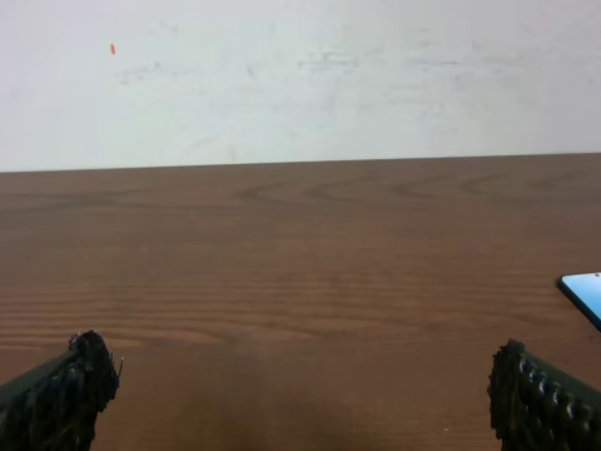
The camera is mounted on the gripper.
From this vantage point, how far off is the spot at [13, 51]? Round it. Close to 51 cm.
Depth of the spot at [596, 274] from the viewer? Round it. Close to 36 cm.
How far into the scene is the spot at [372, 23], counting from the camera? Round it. Approximately 52 cm.
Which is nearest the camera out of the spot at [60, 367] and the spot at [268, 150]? The spot at [60, 367] is closest.
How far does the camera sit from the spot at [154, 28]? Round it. 51 cm.
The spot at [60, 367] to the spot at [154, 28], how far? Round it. Approximately 53 cm.
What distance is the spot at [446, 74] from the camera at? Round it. Approximately 56 cm.
